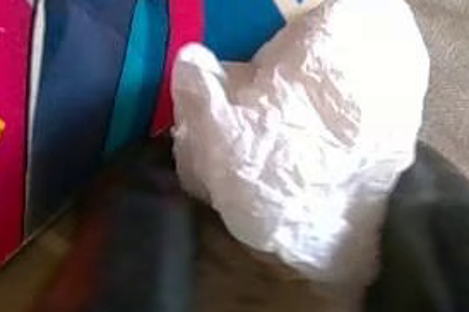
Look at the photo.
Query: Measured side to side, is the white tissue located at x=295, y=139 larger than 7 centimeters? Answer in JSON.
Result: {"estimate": false}
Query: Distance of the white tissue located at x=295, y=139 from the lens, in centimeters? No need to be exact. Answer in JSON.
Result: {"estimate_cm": 8}
